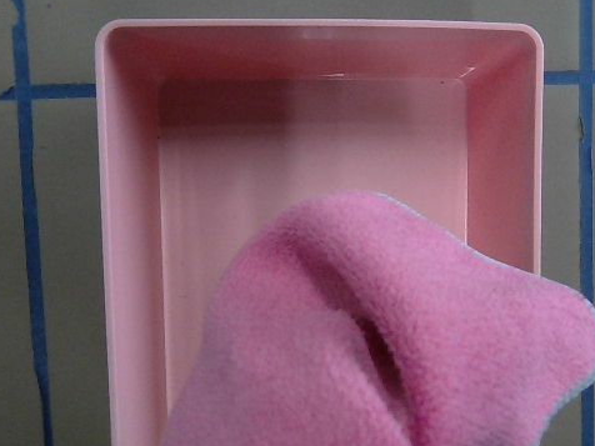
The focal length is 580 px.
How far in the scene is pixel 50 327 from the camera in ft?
1.381

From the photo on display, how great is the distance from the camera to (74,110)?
0.413 meters

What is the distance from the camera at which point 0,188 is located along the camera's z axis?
41.5 cm

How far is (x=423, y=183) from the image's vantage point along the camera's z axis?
0.421 metres

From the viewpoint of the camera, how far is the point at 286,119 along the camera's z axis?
0.415 metres

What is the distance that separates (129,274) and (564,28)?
353 mm

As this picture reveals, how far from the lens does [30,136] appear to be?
0.413 meters

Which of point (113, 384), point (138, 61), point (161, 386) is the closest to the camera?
point (113, 384)

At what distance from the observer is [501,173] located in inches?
14.45

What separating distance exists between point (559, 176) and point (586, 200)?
2.8cm

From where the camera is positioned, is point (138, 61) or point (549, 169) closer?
point (138, 61)

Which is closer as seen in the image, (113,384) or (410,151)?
(113,384)

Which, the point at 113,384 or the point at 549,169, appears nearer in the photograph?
the point at 113,384

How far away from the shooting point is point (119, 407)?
0.318 meters

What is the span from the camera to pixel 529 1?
41.9cm

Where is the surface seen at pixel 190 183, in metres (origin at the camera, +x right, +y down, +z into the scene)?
(-0.076, -0.028, 0.415)

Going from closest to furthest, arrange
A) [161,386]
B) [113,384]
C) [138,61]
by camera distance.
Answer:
[113,384] → [138,61] → [161,386]

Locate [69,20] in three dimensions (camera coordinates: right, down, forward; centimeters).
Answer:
(-15.7, -14.0, 41.0)

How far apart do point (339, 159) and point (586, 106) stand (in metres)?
0.191

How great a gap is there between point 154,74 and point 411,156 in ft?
0.617

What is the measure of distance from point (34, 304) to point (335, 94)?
261mm

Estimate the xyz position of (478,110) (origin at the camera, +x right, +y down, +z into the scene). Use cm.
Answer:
(12.6, -7.9, 39.8)

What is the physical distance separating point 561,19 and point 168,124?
0.979 feet
